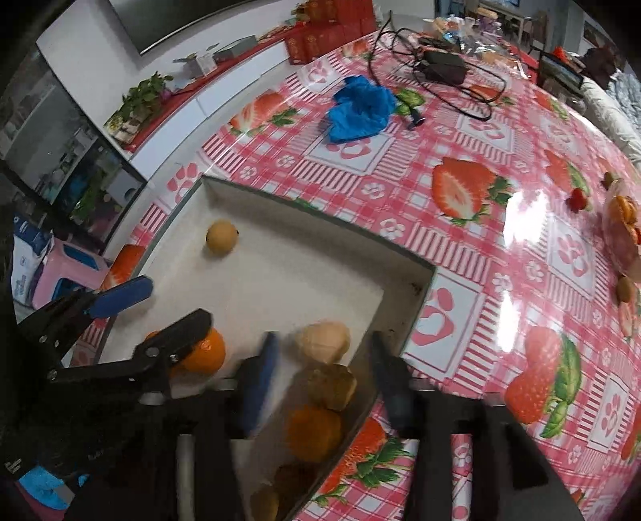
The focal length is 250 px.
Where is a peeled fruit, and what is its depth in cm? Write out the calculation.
Location: (323, 341)
Edges: (321, 321), (321, 363)
Span in the image = 363 - 321 = 42 px
Actual span ≈ 2.5 cm
Distance = focal length * actual span / span in the image = 250 * 2.5 / 42 = 14.9 cm
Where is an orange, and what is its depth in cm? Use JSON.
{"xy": [315, 432], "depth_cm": 10.9}
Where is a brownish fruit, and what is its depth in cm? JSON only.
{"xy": [331, 385], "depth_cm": 12.4}
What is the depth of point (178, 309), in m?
0.18
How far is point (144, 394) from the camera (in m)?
0.07
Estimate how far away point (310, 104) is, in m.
0.27
